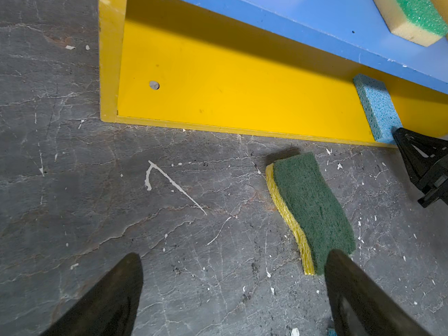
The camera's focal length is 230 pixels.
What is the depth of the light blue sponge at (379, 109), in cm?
39.0
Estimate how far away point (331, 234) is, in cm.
24.4
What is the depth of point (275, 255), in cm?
23.0
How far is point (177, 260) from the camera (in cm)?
18.9
